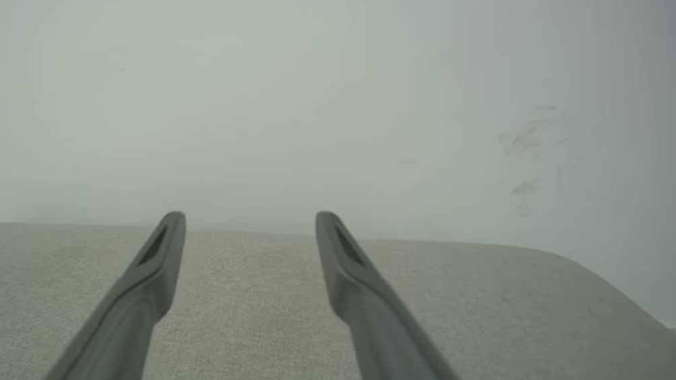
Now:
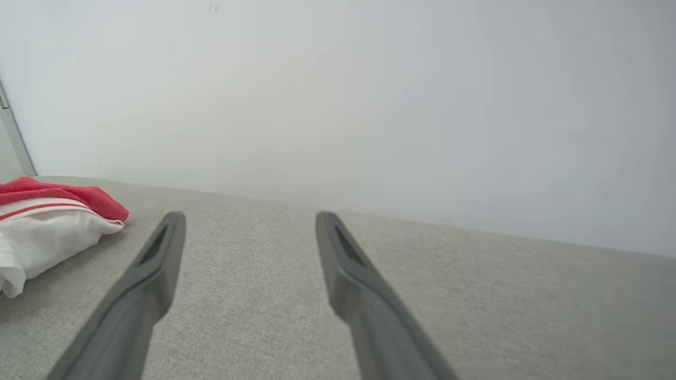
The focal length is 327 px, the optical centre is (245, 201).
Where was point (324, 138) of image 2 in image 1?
[226, 173]
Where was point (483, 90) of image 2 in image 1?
[337, 133]
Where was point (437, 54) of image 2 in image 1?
[302, 107]
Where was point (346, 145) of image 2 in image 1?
[244, 178]
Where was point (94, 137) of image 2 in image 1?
[10, 182]
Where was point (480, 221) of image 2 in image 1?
[351, 231]
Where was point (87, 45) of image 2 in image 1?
[1, 97]
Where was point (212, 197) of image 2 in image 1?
[129, 231]
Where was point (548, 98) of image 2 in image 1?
[382, 137]
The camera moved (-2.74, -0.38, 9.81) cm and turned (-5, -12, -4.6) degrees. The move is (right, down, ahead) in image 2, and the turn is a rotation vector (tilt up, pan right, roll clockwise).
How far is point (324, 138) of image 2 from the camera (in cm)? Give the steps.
Same point in image 1: (226, 173)
Lens distortion: small
Corrected for the turn = (226, 173) rotated by (5, 12, 4.6) degrees = (299, 145)
Disparity in x = 299 − 324 = -25 px
Pixels from centre = 299 − 245 = 54 px
Depth = (focal length × move right − pixels from centre × move ahead) / disparity = (327 × (-2.74) − 54 × 9.81) / (-25) = (-895.98 − 529.74) / (-25) = -1425.72 / (-25) = 57.0 cm
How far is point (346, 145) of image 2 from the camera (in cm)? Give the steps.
Same point in image 1: (244, 178)
Lens distortion: small
Corrected for the turn = (244, 178) rotated by (5, 12, 4.6) degrees = (317, 151)
Disparity in x = 317 − 346 = -29 px
Pixels from centre = 317 − 245 = 72 px
Depth = (focal length × move right − pixels from centre × move ahead) / disparity = (327 × (-2.74) − 72 × 9.81) / (-29) = (-895.98 − 706.32) / (-29) = -1602.3 / (-29) = 55.3 cm
